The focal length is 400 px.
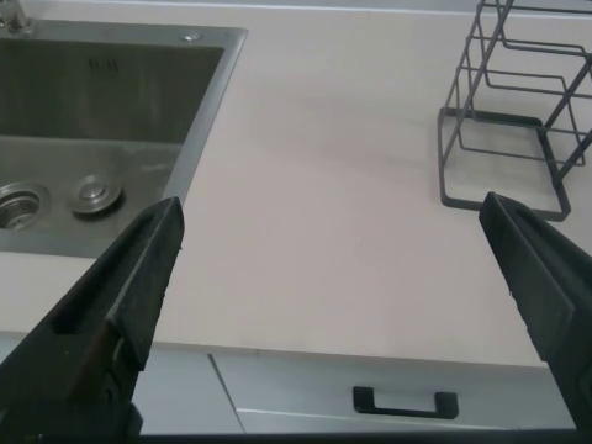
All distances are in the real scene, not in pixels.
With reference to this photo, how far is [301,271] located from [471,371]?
0.484ft

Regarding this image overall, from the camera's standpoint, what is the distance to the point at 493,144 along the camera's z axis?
0.445 metres

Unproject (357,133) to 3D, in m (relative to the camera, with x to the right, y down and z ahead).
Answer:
(0.070, -0.100, 0.454)

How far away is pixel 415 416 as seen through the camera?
0.388 metres

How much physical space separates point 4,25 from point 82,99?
0.134 m

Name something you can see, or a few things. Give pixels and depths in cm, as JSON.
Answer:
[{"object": "drawer handle", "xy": [401, 403], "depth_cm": 39.6}]

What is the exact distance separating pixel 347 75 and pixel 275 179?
0.224 m

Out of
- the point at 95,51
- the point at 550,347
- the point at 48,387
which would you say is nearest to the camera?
the point at 48,387

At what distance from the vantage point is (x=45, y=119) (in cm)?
69.2

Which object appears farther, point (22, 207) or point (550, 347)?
point (22, 207)

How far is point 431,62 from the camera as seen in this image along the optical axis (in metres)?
0.557

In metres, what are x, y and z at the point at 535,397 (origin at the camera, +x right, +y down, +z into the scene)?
(0.234, 0.171, 0.378)

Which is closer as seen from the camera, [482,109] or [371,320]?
[371,320]

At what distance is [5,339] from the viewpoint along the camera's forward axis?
30.2 cm

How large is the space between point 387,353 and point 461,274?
9.9 centimetres

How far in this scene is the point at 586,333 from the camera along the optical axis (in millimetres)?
79

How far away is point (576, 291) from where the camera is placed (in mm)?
84

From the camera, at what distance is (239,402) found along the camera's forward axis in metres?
0.434
